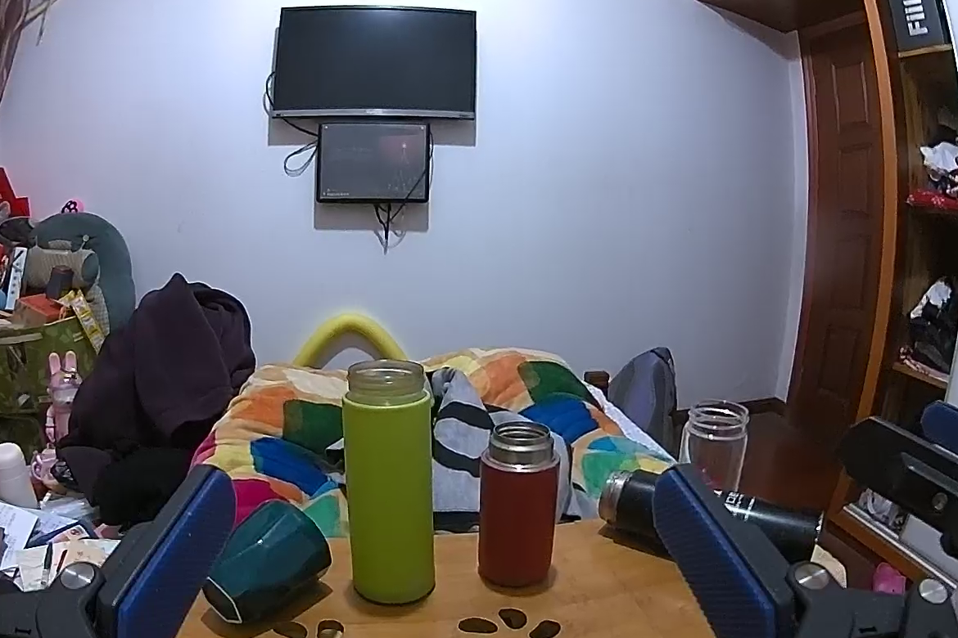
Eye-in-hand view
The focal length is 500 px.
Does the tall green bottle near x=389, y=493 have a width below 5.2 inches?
Yes
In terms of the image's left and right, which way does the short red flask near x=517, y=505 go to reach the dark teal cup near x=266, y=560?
Left
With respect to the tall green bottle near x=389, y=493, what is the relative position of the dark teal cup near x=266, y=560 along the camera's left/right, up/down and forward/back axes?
3.4 inches to the left, then 1.9 inches down, then 1.0 inches back
